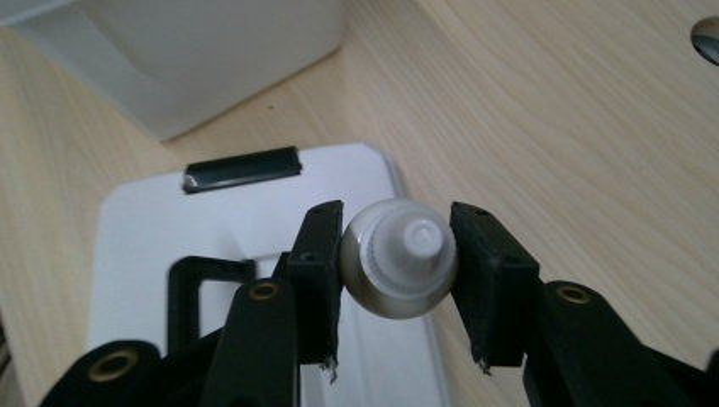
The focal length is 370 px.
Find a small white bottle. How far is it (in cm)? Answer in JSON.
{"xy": [397, 250], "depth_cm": 8.2}
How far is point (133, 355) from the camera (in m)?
0.057
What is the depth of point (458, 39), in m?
0.284
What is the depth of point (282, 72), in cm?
25.7
